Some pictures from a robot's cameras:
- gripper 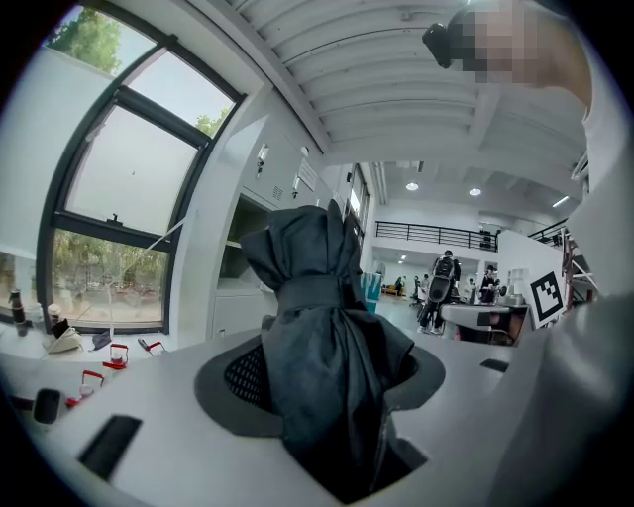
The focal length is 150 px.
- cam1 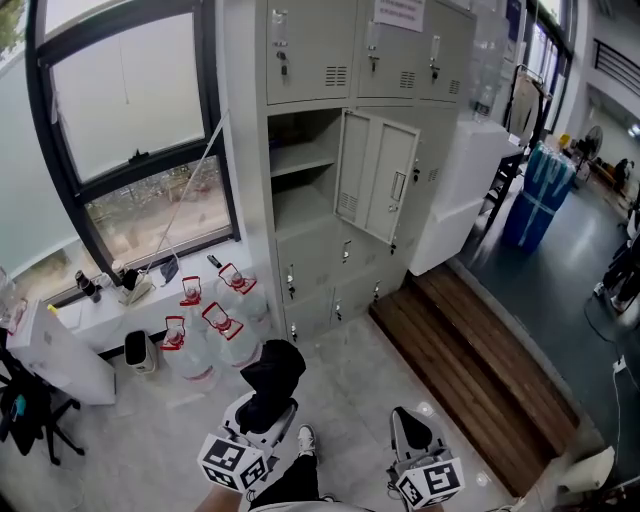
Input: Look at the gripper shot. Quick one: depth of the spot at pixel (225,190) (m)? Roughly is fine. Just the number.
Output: 0.6
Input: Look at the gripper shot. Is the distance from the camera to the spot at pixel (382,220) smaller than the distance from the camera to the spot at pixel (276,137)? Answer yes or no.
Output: no
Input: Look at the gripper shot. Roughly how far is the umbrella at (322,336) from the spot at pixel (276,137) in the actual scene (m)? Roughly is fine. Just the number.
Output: 0.9
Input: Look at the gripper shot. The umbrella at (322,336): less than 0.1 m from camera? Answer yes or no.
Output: yes
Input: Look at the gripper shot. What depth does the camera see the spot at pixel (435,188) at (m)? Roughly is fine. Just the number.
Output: 4.7
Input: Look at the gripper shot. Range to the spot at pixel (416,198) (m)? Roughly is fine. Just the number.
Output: 5.6
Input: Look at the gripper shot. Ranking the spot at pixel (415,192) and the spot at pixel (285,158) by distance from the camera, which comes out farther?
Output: spot at pixel (415,192)
